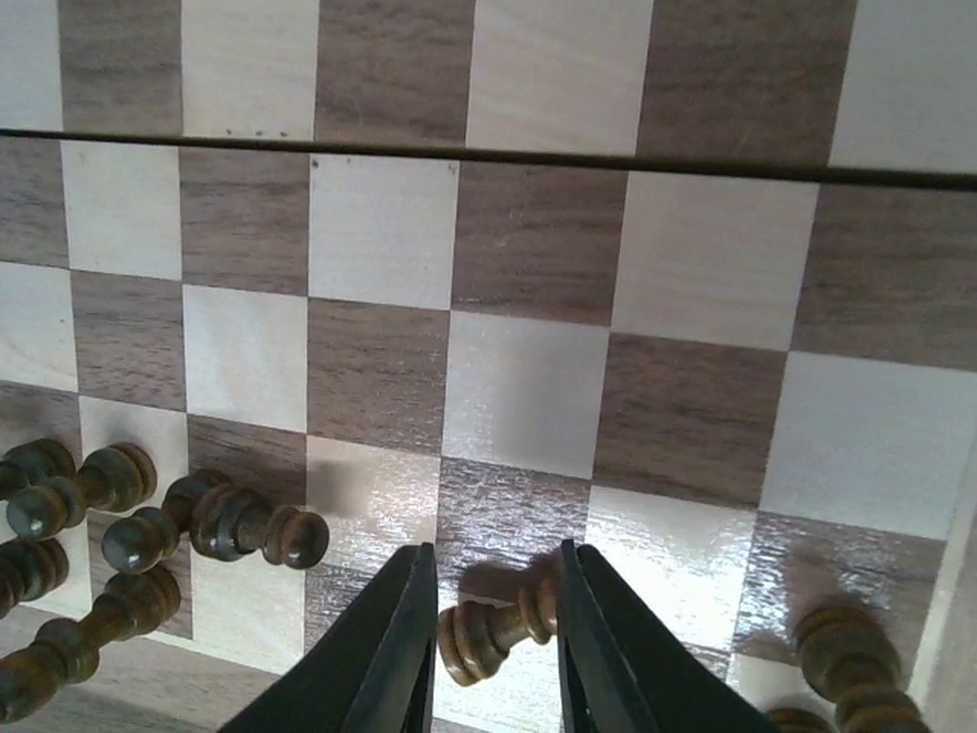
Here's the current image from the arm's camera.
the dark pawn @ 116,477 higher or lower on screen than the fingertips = higher
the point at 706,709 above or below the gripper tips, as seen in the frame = below
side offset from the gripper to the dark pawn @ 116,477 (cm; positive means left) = 8.5
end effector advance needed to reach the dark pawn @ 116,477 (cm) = 3.7
